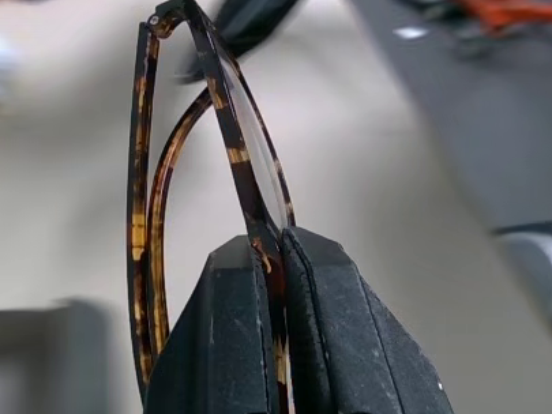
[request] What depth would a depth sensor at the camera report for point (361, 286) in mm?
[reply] The distance from the camera to point (361, 286) comes out to 76 millimetres.
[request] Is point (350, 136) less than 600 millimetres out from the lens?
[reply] yes
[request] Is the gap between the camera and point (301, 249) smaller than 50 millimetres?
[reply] no
